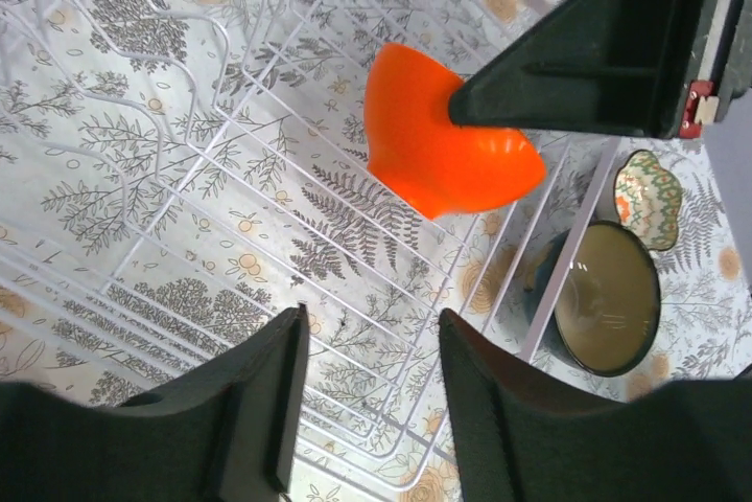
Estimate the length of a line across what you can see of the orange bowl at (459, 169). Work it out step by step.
True span ≈ 9.0 cm
Opposite edges: (367, 82), (504, 204)
Apparent span = √((504 − 367)² + (204 − 82)²) = 183 px
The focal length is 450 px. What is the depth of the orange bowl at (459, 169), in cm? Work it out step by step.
Distance = focal length × true span / apparent span = 450 × 9.0 / 183 = 22.1 cm
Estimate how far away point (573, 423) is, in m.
0.044
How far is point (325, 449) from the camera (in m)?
0.320
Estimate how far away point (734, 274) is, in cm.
53.9
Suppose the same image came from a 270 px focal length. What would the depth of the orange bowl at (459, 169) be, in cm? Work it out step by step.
Distance = focal length × true span / apparent span = 270 × 9.0 / 183 = 13.3 cm
